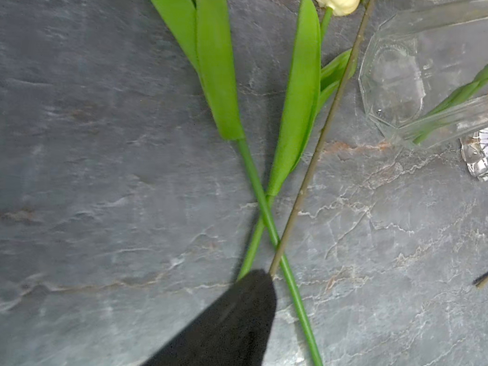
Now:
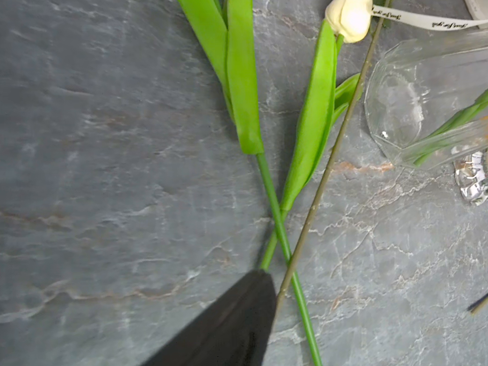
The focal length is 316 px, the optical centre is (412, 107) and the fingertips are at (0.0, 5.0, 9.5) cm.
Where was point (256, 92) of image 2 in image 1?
[234, 75]
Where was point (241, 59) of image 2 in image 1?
[213, 40]
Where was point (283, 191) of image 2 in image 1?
[270, 177]
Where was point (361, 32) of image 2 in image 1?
[350, 4]
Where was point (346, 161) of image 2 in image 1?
[339, 142]
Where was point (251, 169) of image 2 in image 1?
[235, 154]
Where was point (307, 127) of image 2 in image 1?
[291, 111]
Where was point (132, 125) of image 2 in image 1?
[100, 114]
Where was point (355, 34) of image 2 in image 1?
[344, 6]
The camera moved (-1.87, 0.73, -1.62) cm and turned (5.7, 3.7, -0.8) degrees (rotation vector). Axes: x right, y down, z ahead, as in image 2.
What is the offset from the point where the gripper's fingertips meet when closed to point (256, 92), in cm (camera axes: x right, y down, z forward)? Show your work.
In image 1: (234, 75)
Lens distortion: small
With the camera's turn undone = (234, 75) rotated by (-5.7, -3.7, 0.8) degrees = (207, 103)
Shift in x = 207 - 256 = -49 px
Pixels from centre = 207 - 412 = -205 px
Depth = (focal length * move right - pixels from centre * move ahead) / shift = (316 * (-1.87) - (-205) * (-1.62)) / (-49) = (-590.92 - 332.1) / (-49) = -923.02 / (-49) = 18.8 cm
Right of the camera = (x - centre x) * depth / focal length = (256 - 412) * 18.8 / 316 = -9.3 cm
Down from the camera = (y - centre y) * depth / focal length = (92 - 107) * 18.8 / 316 = -0.9 cm
Offset = (right, down, depth) - fingertips = (-9.3, -0.9, 18.8) - (0.0, 5.0, 9.5) = (-9.3, -5.9, 9.3) cm
If I closed now, would that point be between the fingertips? no
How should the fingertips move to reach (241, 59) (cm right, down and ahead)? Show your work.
In image 1: (213, 40)
Lens distortion: small
With the camera's turn undone = (213, 40) rotated by (-5.7, -3.7, 0.8) degrees = (188, 67)
Shift in x = 188 - 241 = -53 px
Pixels from centre = 188 - 412 = -224 px
Depth = (focal length * move right - pixels from centre * move ahead) / shift = (316 * (-1.87) - (-224) * (-1.62)) / (-53) = (-590.92 - 362.88) / (-53) = -953.8 / (-53) = 18.0 cm
Right of the camera = (x - centre x) * depth / focal length = (241 - 412) * 18.0 / 316 = -9.7 cm
Down from the camera = (y - centre y) * depth / focal length = (59 - 107) * 18.0 / 316 = -2.7 cm
Offset = (right, down, depth) - fingertips = (-9.7, -2.7, 18.0) - (0.0, 5.0, 9.5) = (-9.7, -7.7, 8.5) cm
If I closed now, would that point be between the fingertips? no
